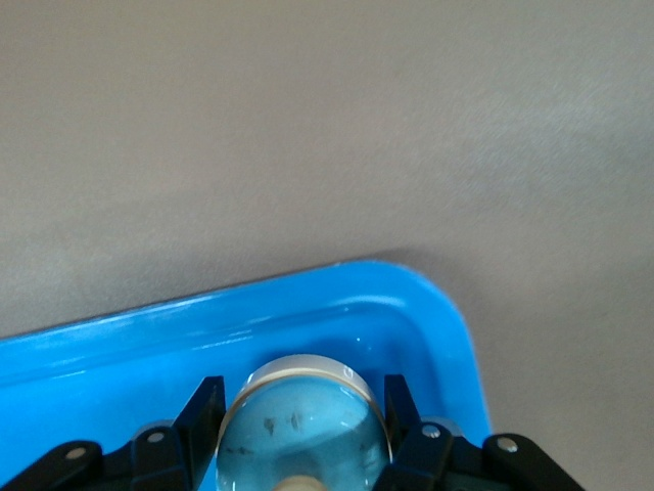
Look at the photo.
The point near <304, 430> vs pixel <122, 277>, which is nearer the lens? point near <304, 430>
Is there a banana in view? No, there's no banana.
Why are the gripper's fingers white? The gripper's fingers aren't white; they're black.
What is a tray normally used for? It's used for holding or carrying things.
